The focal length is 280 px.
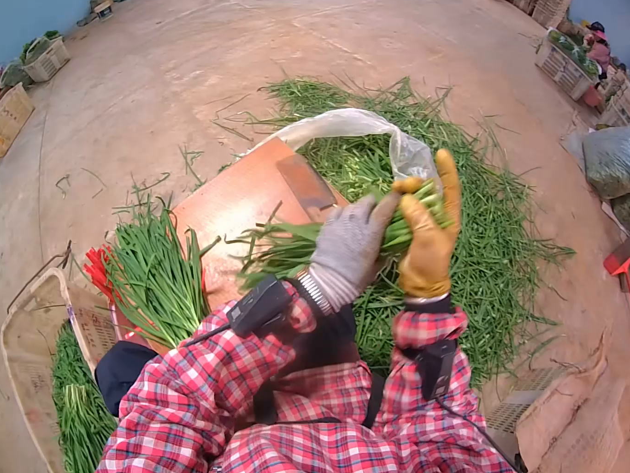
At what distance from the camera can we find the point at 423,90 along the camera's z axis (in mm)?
1310

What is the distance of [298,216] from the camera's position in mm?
680

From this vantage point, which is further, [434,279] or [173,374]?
[434,279]

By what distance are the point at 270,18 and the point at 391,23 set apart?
0.900 meters

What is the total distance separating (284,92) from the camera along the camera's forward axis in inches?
47.81

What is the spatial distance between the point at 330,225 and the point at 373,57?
4.930ft

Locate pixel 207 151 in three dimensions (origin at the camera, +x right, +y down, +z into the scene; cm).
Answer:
(-44.9, -36.3, 109.7)

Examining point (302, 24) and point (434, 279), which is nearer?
point (434, 279)

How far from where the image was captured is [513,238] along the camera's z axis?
98.2cm

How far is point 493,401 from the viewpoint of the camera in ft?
2.495

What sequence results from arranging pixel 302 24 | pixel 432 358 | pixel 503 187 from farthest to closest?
pixel 302 24 > pixel 503 187 > pixel 432 358

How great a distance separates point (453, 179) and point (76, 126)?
184.8cm

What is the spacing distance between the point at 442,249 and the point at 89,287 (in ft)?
3.867

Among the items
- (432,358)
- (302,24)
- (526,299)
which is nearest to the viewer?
(432,358)

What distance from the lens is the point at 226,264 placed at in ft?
2.075

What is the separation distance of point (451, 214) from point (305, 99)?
3.642 feet

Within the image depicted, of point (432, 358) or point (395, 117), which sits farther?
point (395, 117)

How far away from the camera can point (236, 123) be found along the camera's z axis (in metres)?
1.148

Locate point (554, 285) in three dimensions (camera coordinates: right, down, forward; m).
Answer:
(1.098, 0.202, 0.936)

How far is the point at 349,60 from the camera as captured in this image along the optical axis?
136.9 centimetres

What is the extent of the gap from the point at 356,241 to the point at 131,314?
58.6 centimetres

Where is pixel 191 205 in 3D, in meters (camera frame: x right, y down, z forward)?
(-0.319, -0.083, 0.685)

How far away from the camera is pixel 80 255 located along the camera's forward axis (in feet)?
2.849
